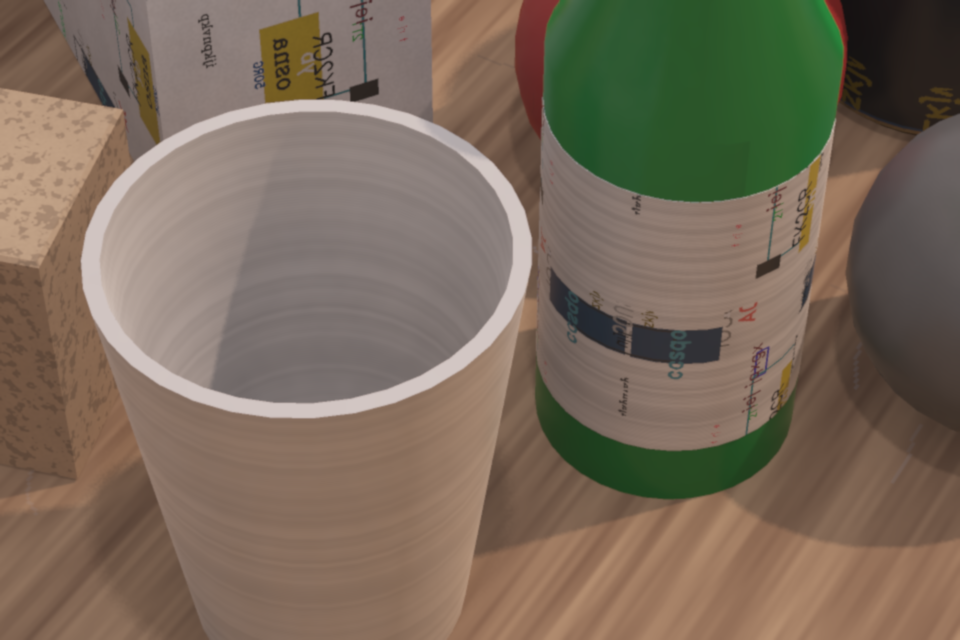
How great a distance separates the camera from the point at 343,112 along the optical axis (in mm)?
424

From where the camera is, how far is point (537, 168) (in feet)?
1.79

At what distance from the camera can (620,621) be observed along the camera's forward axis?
1.511 feet

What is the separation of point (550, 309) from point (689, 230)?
4.6cm

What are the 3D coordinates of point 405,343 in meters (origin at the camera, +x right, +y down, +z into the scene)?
(-0.014, 0.004, 0.452)

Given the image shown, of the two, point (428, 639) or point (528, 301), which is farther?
point (528, 301)

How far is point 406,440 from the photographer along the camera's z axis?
1.273 feet

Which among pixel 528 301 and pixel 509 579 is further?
pixel 528 301

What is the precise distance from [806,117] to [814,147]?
10mm

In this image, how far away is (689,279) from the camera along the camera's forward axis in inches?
17.15

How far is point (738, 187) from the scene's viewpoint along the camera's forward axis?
421 mm

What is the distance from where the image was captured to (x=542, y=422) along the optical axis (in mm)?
491

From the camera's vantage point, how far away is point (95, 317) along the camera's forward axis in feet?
1.28

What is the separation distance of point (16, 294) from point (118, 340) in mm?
67

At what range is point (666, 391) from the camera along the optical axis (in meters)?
0.46

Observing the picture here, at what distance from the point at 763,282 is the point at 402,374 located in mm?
70

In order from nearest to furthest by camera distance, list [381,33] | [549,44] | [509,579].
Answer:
[549,44]
[509,579]
[381,33]

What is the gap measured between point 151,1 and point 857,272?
149 mm

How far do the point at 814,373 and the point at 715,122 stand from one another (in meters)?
0.11

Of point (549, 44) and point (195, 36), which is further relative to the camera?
point (195, 36)

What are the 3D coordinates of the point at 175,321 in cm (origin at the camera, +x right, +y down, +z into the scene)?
(-5.4, 0.0, 43.5)

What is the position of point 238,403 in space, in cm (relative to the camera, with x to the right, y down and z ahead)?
(-3.7, 1.3, 37.7)

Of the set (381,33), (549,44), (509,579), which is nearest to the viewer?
(549,44)
